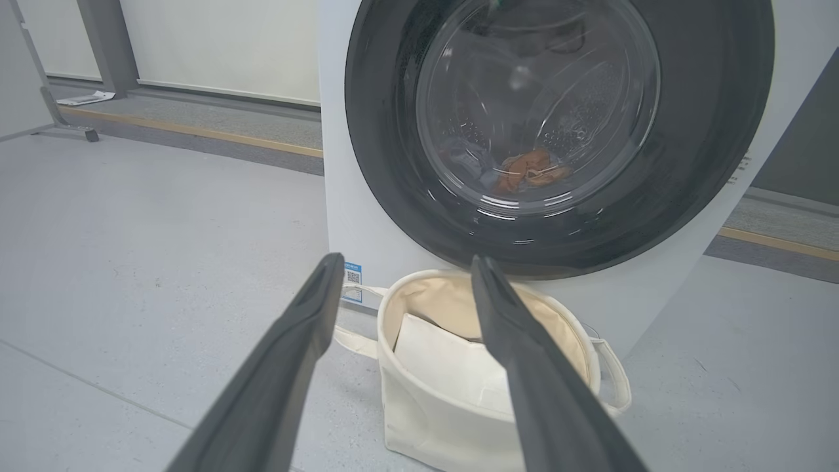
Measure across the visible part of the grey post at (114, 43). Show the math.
Physical size ≈ 17.3 cm
Edges: (92, 51), (129, 39)
Size in pixels = √((129 − 92)² + (51 − 39)²) = 39 px
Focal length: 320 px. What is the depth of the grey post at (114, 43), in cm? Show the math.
Depth = focal length × physical size / size in pixels = 320 × 17.3 / 39 = 141.9 cm
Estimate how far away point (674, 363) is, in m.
0.67
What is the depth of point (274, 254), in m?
0.86
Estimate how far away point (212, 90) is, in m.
1.56
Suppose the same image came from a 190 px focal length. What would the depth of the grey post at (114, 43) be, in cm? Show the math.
Depth = focal length × physical size / size in pixels = 190 × 17.3 / 39 = 84.3 cm
